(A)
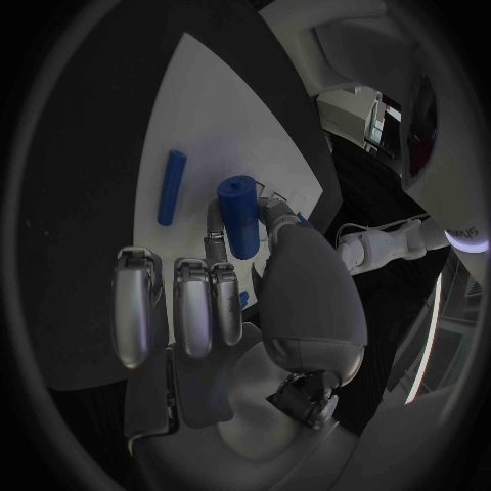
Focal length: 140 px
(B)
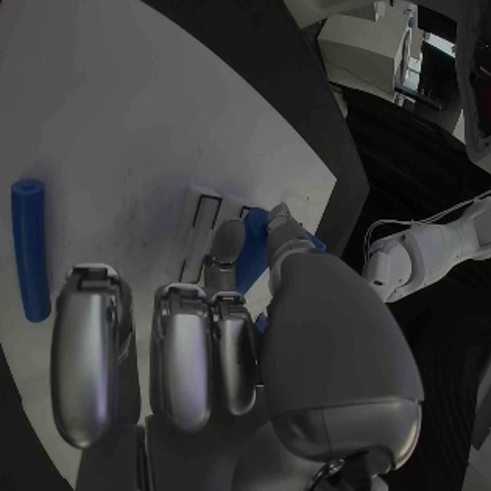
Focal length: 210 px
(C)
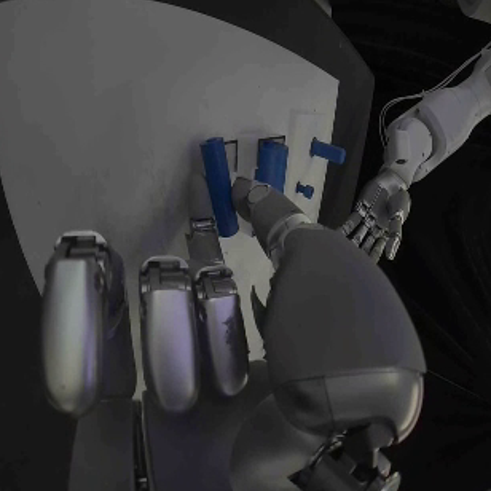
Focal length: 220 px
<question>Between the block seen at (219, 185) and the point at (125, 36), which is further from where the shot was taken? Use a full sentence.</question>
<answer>Of the point at (125, 36) and the block seen at (219, 185), the one sitting further away is the block seen at (219, 185).</answer>
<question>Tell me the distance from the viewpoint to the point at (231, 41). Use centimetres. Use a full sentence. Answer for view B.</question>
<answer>From where the picture was taken, the point at (231, 41) is about 11 centimeters away.</answer>
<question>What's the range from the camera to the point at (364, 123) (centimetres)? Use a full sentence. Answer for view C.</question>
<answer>The distance between the camera and the point at (364, 123) comes out to 53 centimeters.</answer>
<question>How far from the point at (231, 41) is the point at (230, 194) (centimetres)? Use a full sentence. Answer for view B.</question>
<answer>The distance of the point at (230, 194) from the point at (231, 41) is about 9 centimeters.</answer>
